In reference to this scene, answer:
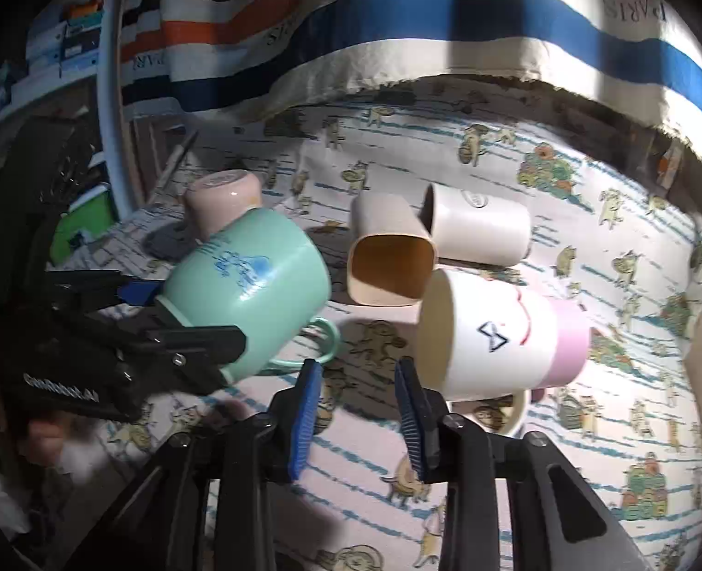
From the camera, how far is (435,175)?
33.1cm

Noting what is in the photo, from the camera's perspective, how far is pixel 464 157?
0.305 metres

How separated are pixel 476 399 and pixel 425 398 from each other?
73mm

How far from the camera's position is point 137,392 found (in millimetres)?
66

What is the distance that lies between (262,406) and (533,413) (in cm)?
18.4

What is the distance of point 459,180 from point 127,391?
1.204 feet

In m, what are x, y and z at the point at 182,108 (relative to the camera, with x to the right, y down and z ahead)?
(-0.305, -0.322, 0.370)

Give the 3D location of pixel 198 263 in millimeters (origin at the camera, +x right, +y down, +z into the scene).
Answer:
(-83, -12, 138)

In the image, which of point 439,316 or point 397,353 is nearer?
point 439,316

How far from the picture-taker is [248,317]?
13.9cm

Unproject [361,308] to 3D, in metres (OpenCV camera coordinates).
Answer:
(0.009, 0.019, 0.240)

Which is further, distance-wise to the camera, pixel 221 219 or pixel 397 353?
pixel 221 219

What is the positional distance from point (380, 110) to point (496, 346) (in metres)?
0.335

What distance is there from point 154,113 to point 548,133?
0.833 metres

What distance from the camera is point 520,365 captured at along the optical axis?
126mm

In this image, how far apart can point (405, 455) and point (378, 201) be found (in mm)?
210

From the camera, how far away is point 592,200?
0.238 meters

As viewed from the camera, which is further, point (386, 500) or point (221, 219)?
point (221, 219)

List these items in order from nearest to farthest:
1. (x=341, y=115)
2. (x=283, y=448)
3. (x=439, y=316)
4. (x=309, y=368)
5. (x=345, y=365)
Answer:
(x=283, y=448), (x=309, y=368), (x=439, y=316), (x=345, y=365), (x=341, y=115)

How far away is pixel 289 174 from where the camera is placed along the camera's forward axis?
42.2 cm

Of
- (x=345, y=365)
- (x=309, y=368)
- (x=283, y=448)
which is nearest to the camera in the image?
(x=283, y=448)

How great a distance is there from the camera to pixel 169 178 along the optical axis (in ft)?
1.579

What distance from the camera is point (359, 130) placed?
13.79 inches
